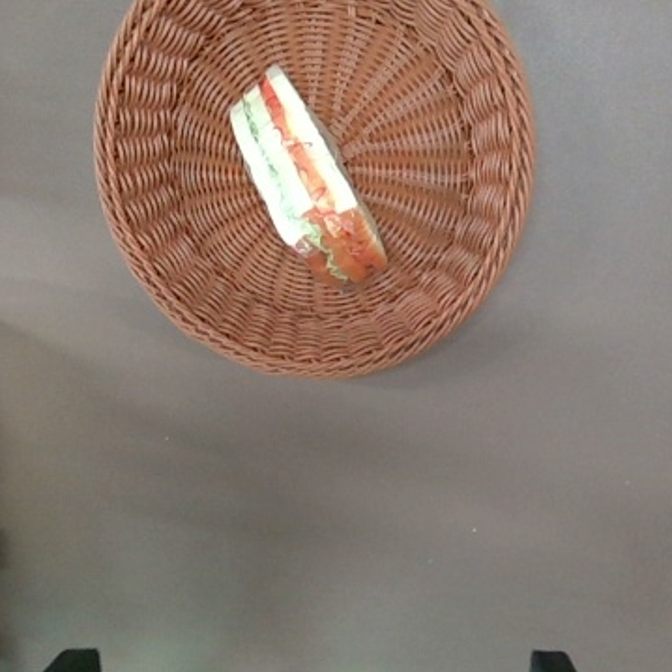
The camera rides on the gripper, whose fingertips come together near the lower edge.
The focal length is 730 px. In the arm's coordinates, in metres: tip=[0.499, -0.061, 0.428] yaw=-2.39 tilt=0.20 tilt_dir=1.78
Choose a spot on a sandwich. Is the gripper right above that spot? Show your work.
Sandwich: pixel (322, 221)
Spot straight below the gripper: (410, 325)
Error right in the image ≈ -0.047 m
Error up in the image ≈ 0.079 m
Image right, in the arm's axes = (cos(yaw), sin(yaw)) = (cos(-2.39), sin(-2.39)) = (-0.731, -0.683)
Image up, in the arm's axes = (-sin(yaw), cos(yaw)) = (0.683, -0.731)
Move = error right × image right + error up × image up = -0.047 × (-0.731, -0.683) + 0.079 × (0.683, -0.731) = (0.088, -0.026) m
Goal = tip + move = (0.499, -0.061) + (0.088, -0.026) = (0.587, -0.087) m
Length of the move = √(0.088² + (-0.026)²) = 0.092 m
Lined up (within 0.02 m)? 0.092 ≥ 0.02, so no
